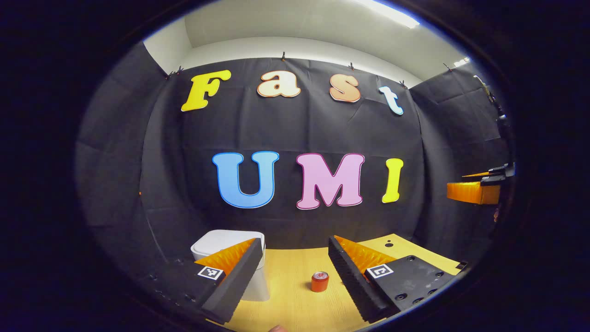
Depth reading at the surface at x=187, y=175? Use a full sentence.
The distance between the lens and the surface at x=187, y=175 is 644mm.
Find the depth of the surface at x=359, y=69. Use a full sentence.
The surface at x=359, y=69 has a depth from the camera of 749mm.
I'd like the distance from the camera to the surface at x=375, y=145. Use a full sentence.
In this image, the depth of the surface at x=375, y=145 is roughly 728mm.
